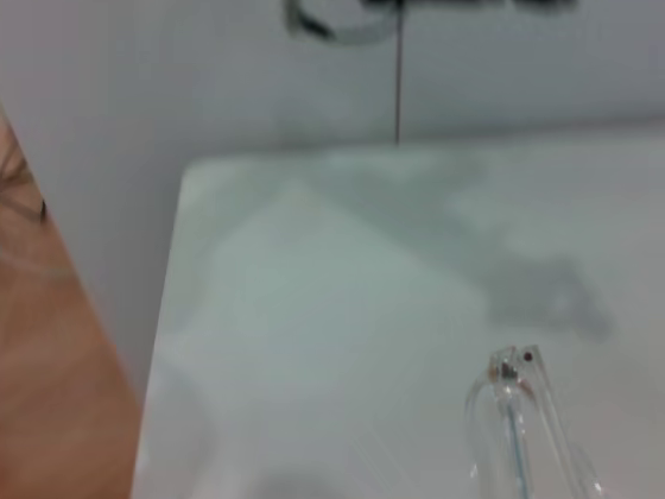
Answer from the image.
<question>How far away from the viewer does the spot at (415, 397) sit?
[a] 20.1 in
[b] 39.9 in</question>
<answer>[a]</answer>
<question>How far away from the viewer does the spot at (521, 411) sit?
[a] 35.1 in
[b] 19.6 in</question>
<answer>[b]</answer>
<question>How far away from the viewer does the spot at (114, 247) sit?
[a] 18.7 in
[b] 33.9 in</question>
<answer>[b]</answer>
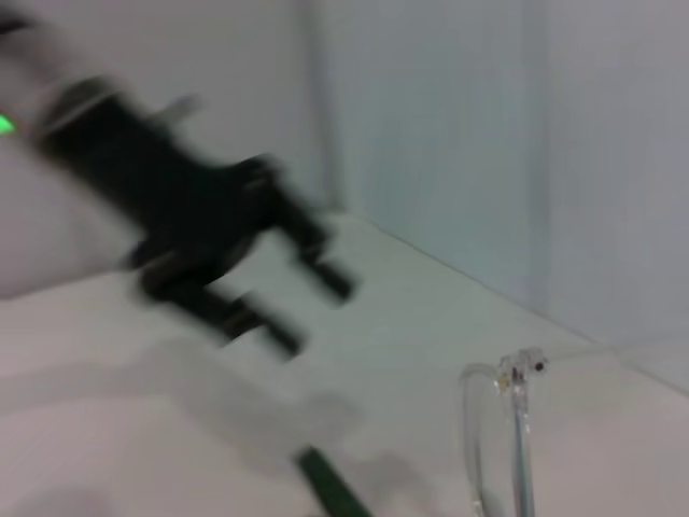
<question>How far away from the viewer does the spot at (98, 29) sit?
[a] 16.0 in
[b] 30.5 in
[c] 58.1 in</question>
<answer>[b]</answer>
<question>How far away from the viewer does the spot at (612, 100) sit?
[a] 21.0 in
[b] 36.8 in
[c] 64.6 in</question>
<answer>[a]</answer>
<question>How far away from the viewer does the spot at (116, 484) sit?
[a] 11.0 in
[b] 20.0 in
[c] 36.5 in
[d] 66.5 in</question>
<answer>[b]</answer>
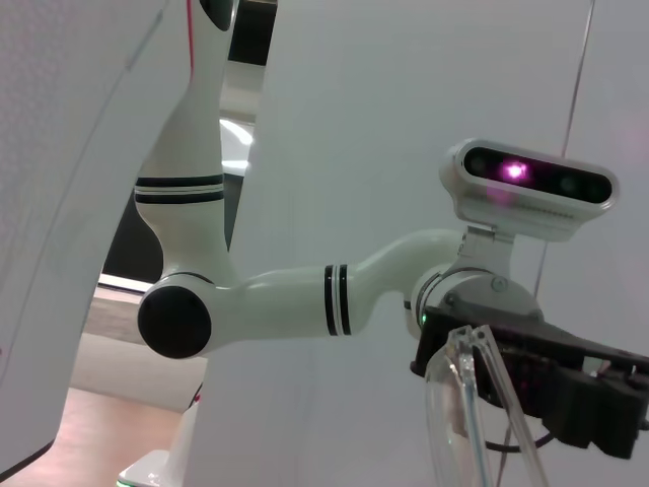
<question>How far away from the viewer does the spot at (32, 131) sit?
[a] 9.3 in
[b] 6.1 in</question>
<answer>[a]</answer>
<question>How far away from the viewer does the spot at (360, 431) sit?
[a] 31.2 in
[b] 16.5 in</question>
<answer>[a]</answer>
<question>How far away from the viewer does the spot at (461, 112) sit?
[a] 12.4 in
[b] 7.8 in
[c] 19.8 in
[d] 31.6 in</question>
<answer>[d]</answer>
